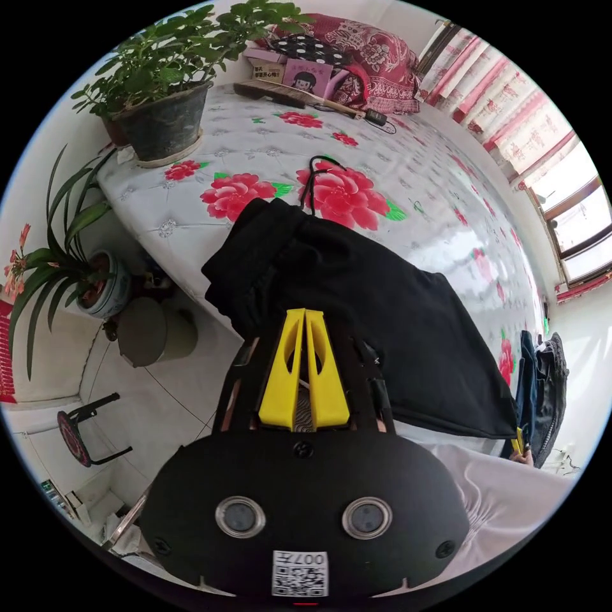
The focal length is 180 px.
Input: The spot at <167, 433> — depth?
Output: 0.823 m
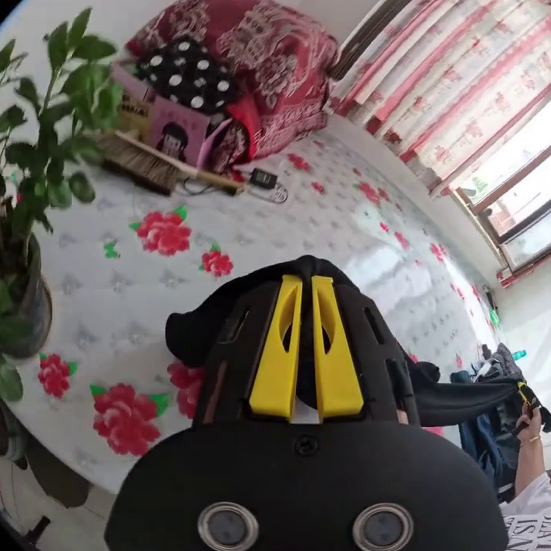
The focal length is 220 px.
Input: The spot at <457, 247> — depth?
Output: 1.897 m
